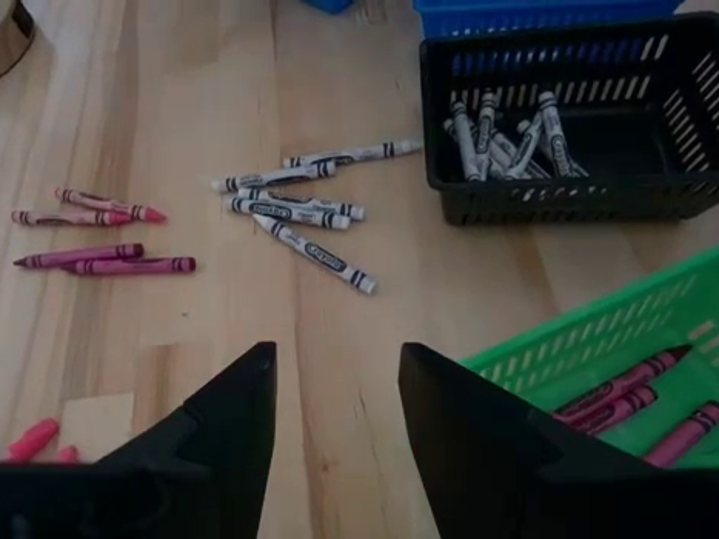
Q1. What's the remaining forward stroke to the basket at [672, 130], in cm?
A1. 20.1

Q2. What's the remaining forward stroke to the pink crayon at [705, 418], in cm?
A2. 8.4

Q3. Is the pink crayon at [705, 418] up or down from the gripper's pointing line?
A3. down

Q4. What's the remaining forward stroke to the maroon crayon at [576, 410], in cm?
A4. 9.5

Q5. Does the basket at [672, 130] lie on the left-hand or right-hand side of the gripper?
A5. right

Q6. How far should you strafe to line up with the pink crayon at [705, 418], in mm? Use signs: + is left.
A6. -165

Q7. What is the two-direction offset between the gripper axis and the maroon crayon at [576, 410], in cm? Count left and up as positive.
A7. -11.6, -7.6

